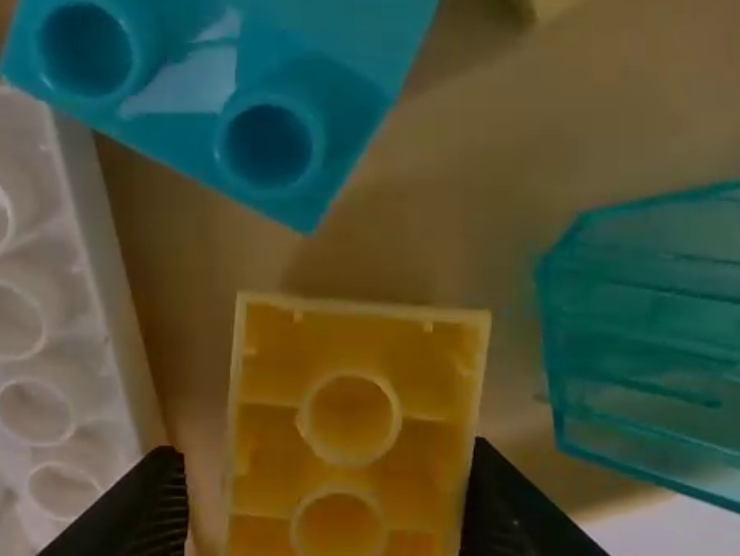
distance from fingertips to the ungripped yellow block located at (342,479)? Around 0.6 in
